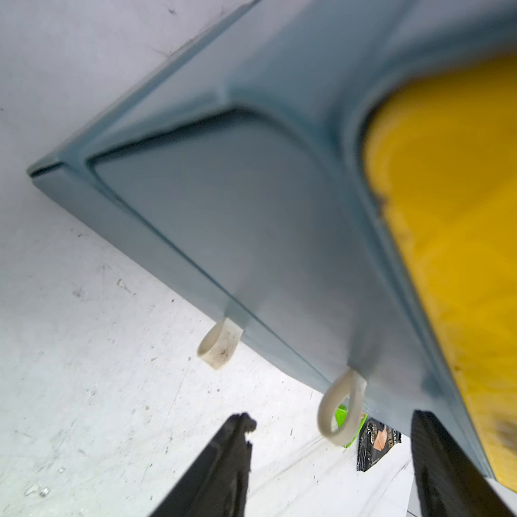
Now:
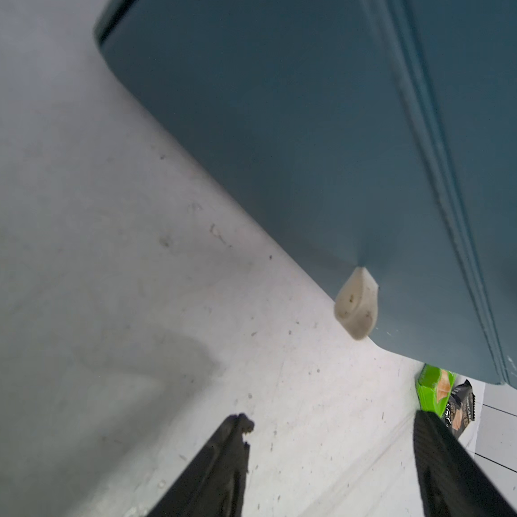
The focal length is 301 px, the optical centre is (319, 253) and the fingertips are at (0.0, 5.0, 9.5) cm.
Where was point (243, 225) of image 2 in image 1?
[147, 278]
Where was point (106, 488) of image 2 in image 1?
[14, 468]
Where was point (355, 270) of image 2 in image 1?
[221, 319]
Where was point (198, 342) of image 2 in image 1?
[101, 364]
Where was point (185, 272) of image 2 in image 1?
[93, 314]
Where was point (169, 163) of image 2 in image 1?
[85, 239]
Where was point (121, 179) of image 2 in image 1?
[44, 253]
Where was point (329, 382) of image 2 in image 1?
[230, 400]
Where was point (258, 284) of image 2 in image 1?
[159, 321]
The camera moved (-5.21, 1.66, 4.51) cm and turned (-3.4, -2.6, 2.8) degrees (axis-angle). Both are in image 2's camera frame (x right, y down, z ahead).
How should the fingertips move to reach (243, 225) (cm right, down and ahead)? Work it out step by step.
Match in image 1: (147, 278)
Lens distortion: small
Without the rotation = (147, 278) rotated by (3.4, 2.6, -2.8) degrees = (166, 268)
Parallax in x = 166 − 243 = -77 px
Pixels from centre = 166 − 319 = -153 px
Depth = (focal length × move right − pixels from centre × move ahead) ÷ parallax = (301 × (-5.21) − (-153) × 4.51) ÷ (-77) = (-1568.21 − (-690.03)) ÷ (-77) = -878.18 ÷ (-77) = 11.4 cm
Right of the camera = (x − centre x) × depth ÷ focal length = (243 − 319) × 11.4 ÷ 301 = -2.9 cm
Down from the camera = (y − centre y) × depth ÷ focal length = (225 − 253) × 11.4 ÷ 301 = -1.1 cm
From the fingertips = (right, down, depth) − fingertips = (-2.9, -1.1, 11.4) − (0.0, 5.0, 9.5) = (-2.9, -6.1, 1.9) cm
Would the fingertips close on that exact spot? no
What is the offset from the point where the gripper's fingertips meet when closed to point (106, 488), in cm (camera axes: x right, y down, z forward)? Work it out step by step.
Match in image 1: (14, 468)
Lens distortion: small, but non-square pixels can throw off triangulation
Depth by eye ≈ 8.4 cm
Right of the camera ≈ -6.0 cm
Down from the camera ≈ 6.1 cm
From the fingertips = (right, down, depth) − fingertips = (-6.0, 6.1, 8.4) − (0.0, 5.0, 9.5) = (-6.0, 1.1, -1.1) cm
Would the fingertips close on that exact spot? no
